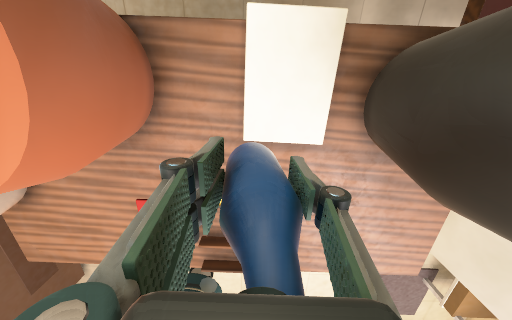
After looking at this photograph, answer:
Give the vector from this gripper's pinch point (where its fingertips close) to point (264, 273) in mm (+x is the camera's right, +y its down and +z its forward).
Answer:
(3, 38, -87)

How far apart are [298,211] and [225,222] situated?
0.167 ft

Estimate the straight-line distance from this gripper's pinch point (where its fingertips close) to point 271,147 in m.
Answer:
0.318

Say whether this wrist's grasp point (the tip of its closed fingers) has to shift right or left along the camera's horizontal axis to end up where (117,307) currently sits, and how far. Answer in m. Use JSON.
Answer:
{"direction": "left", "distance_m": 0.032}

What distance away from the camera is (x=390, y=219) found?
1.856 feet

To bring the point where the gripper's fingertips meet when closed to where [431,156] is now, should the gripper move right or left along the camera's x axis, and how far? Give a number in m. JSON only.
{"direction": "right", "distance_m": 0.225}

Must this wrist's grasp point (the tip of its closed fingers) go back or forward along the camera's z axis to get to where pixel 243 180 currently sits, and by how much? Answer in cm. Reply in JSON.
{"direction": "back", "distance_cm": 3.5}

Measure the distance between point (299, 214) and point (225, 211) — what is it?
0.169 feet

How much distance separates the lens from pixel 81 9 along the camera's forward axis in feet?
0.780

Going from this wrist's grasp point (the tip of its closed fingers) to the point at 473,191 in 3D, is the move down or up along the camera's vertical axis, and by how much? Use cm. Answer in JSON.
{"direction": "down", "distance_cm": 2.0}

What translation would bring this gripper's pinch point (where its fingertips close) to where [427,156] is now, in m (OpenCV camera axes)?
(0.225, -0.019, 0.073)

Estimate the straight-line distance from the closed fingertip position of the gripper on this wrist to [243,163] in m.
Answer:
0.018

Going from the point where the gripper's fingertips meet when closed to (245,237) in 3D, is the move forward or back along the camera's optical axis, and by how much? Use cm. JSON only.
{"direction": "back", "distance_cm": 6.6}

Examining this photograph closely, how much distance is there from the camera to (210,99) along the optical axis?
0.445m

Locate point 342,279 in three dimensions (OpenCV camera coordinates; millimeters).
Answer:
(36, 50, 79)

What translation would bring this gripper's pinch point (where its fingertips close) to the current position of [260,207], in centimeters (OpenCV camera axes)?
(0.2, 1.5, -5.8)

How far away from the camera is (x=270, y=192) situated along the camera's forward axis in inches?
4.97

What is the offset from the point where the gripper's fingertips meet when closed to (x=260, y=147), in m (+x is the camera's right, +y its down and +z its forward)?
(0.004, -0.029, 0.037)

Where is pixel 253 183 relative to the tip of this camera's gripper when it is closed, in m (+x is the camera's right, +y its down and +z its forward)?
(-0.003, 0.002, -0.044)

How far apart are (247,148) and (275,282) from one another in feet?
0.463
